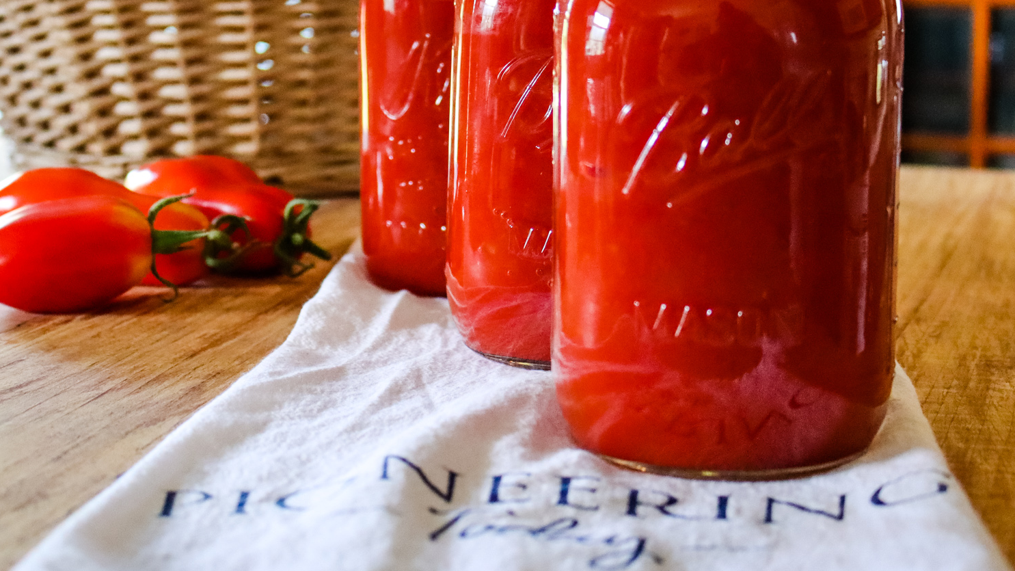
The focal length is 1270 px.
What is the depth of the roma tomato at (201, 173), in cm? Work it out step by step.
Edges: (124, 183), (254, 170)
Real span ≈ 9.5 cm
Apparent span = √((254 − 124)² + (183 − 170)²) = 131 px
Distance from the camera = focal length × real span ÷ apparent span = 1270 × 9.5 ÷ 131 = 92.1 cm
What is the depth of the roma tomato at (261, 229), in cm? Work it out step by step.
Edges: (188, 200), (315, 210)
Real span ≈ 8.8 cm
Apparent span = √((315 − 188)² + (210 − 200)²) = 127 px
Distance from the camera = focal length × real span ÷ apparent span = 1270 × 8.8 ÷ 127 = 88.0 cm
